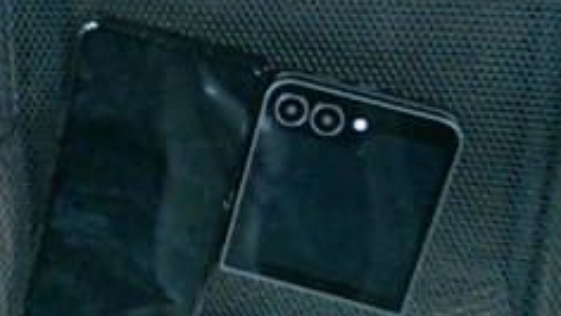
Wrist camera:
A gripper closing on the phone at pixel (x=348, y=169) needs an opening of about 7 cm.
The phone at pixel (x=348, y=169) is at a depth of 34 cm.
